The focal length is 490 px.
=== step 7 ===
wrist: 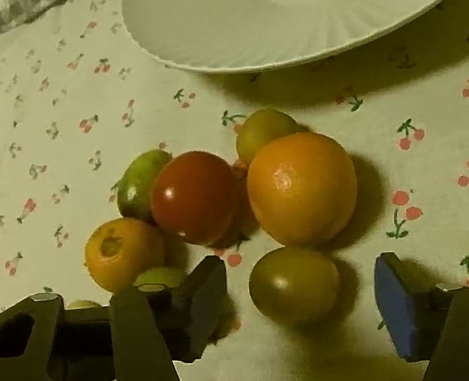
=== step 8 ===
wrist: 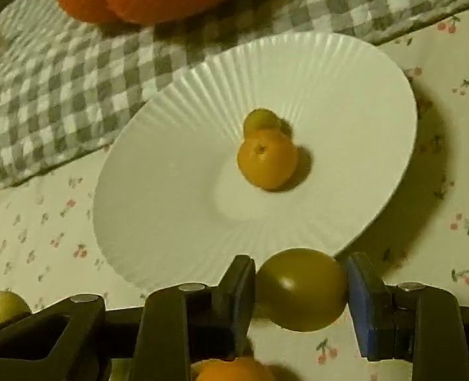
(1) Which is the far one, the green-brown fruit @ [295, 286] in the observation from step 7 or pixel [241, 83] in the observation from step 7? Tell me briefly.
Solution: I think pixel [241, 83] in the observation from step 7.
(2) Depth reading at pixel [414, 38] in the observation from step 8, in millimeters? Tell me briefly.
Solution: Roughly 322 millimeters.
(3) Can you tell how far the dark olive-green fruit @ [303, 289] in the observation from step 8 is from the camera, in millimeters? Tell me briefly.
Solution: Maybe 128 millimeters.
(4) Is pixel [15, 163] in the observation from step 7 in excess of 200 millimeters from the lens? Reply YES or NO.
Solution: YES
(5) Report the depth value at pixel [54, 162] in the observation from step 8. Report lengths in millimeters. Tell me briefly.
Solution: The depth is 461 millimeters.
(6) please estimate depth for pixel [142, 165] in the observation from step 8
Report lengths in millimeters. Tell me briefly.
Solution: I'd estimate 348 millimeters.
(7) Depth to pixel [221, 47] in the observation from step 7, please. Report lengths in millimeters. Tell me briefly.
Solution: Maybe 227 millimeters.
